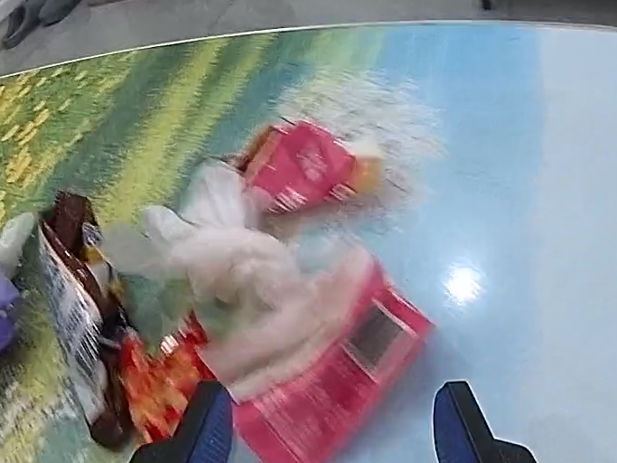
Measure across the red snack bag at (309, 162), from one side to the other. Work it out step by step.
Physical span ~ 4.5 cm
Edges: (243, 177), (352, 153)
Span in the image = sqrt((352 - 243)**2 + (177 - 153)**2) = 112 px
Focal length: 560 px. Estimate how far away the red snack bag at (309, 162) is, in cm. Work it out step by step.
Distance from the camera = focal length * physical span / span in the image = 560 * 4.5 / 112 = 22.5 cm
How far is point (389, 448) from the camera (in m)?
0.168
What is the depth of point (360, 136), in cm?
26.3
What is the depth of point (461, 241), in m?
0.212
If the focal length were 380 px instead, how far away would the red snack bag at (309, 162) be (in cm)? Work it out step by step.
Distance from the camera = focal length * physical span / span in the image = 380 * 4.5 / 112 = 15.3 cm
